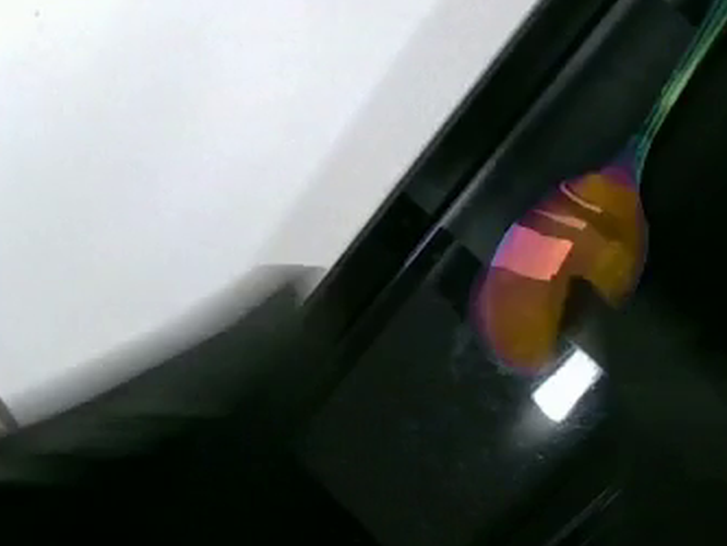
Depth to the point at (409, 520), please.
24.0 cm
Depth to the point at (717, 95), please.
18.8 cm
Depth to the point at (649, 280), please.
20.2 cm
